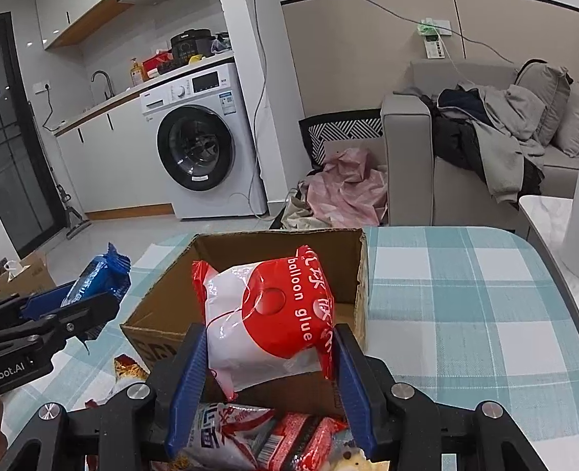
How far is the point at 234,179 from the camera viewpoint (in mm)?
1672

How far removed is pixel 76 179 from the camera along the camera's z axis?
2.11 metres

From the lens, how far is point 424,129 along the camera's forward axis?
3.368 ft

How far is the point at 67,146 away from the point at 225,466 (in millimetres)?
2634

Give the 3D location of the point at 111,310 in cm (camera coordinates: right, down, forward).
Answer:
(-11.8, 4.8, 18.0)

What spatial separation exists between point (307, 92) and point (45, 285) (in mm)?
1986

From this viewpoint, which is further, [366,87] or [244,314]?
[366,87]

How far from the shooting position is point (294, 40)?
185.3 centimetres

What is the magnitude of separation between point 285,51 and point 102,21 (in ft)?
5.06

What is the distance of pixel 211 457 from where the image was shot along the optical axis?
0.539 ft

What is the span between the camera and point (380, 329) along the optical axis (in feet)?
0.98

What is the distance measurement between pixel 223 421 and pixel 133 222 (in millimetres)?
2164

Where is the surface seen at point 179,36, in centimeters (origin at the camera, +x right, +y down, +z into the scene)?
(-64.5, -123.4, 155.9)

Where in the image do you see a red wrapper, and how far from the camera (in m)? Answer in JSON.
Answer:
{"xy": [301, 449], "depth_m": 0.171}

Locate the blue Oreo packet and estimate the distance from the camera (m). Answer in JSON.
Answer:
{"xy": [101, 275], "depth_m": 0.185}

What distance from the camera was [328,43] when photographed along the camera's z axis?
1811 mm

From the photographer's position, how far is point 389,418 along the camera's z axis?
0.07m

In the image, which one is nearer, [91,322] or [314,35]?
[91,322]

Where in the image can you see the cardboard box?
(360, 275)

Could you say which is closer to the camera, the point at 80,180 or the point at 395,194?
the point at 395,194
